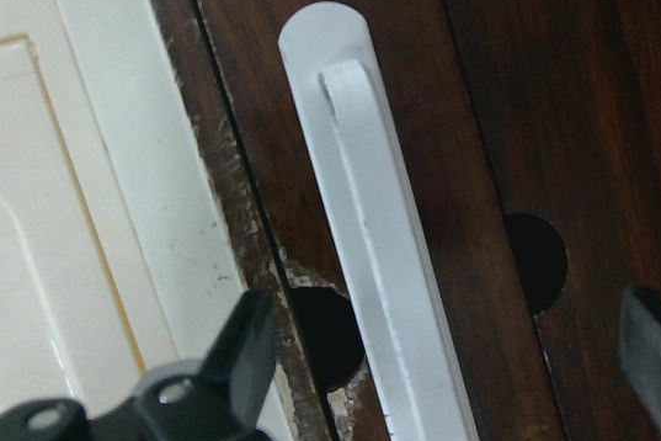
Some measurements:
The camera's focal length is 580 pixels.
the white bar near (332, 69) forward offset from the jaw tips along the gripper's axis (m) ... 0.020
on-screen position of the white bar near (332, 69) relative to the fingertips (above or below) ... above
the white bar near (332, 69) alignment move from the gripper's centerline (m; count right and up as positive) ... -0.032, +0.058
